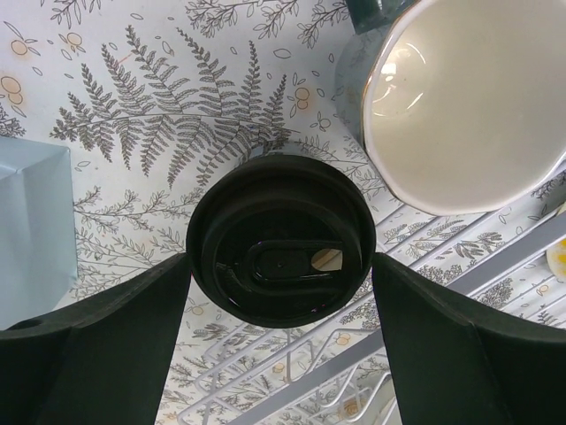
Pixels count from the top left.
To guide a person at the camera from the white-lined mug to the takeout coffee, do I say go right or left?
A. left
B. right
A. left
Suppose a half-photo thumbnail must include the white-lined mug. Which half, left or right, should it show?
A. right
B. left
A. right
